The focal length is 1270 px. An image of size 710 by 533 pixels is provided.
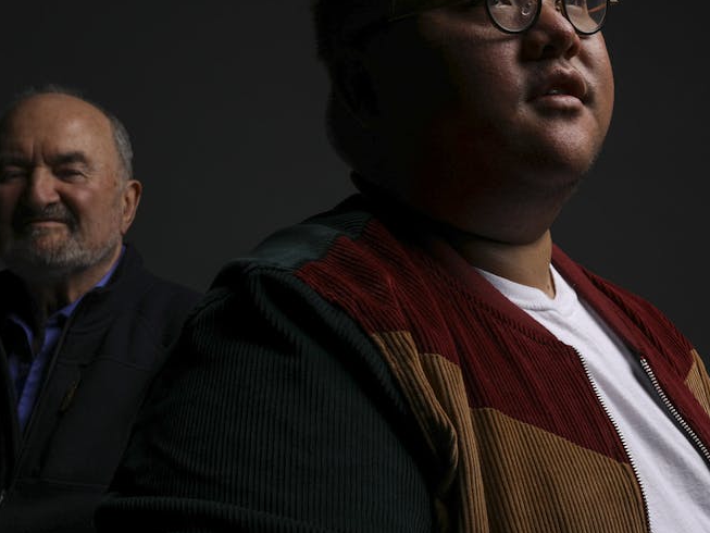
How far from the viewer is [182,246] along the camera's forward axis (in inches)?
124

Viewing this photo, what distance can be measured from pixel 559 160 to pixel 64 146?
1.52 metres

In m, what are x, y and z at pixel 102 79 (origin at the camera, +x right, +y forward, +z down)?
(-0.61, 3.20, -0.45)

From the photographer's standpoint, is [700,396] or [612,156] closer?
[700,396]

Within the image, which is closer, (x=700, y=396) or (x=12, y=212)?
(x=700, y=396)

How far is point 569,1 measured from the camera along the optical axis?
1134mm

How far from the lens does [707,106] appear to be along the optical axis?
316 centimetres

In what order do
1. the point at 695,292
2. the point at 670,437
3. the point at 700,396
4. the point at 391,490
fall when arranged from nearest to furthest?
the point at 391,490 < the point at 670,437 < the point at 700,396 < the point at 695,292

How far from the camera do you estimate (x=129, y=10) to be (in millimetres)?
3237

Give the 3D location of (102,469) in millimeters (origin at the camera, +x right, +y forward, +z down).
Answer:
(-395, 2049, 321)

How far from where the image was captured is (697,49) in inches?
125

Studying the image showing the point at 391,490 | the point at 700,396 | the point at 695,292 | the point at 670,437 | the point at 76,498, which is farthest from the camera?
the point at 695,292

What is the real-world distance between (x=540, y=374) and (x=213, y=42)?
237cm

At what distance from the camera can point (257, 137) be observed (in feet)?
10.5

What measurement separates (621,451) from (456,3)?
1.34 ft

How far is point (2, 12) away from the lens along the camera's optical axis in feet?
10.6

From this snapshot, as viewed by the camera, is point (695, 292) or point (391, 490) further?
point (695, 292)

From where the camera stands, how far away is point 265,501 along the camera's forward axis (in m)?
0.83

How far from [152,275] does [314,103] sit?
101 centimetres

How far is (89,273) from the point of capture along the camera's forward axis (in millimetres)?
2367

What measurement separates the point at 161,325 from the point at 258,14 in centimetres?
125

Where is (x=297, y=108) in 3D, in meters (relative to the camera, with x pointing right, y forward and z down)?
(-0.14, 3.22, -0.39)

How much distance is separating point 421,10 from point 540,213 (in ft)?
0.67
